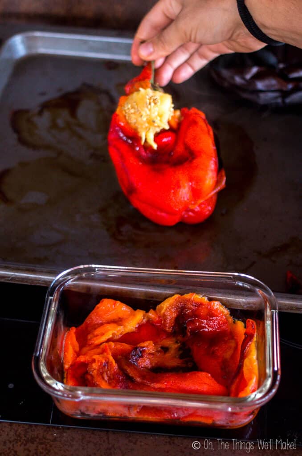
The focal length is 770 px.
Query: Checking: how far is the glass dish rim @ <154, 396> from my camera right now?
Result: 19.6 in.
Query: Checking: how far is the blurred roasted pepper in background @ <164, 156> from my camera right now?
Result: 25.7 in.
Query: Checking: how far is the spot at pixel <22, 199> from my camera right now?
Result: 26.8 in.
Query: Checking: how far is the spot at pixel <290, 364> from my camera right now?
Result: 23.2 in.
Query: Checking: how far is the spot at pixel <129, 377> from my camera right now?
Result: 20.6 in.
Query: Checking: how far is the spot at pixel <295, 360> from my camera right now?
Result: 23.3 in.
